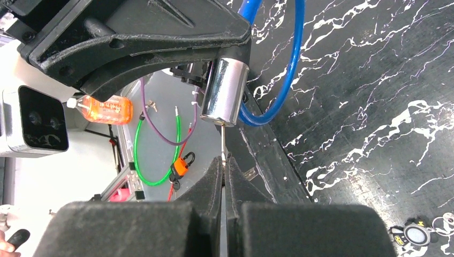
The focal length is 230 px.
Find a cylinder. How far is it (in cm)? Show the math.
Location: (227, 77)
Endpoints: (216, 124), (232, 58)
Span in pixels = √((232 − 216)² + (124 − 58)²) = 68 px
True span ≈ 4.2 cm
Depth = focal length × true span / span in pixels = 230 × 4.2 / 68 = 14.2 cm
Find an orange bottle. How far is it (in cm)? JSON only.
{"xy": [111, 112], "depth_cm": 80.8}
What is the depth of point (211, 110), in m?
0.145
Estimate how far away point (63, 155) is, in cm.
222.2
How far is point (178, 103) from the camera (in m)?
0.688
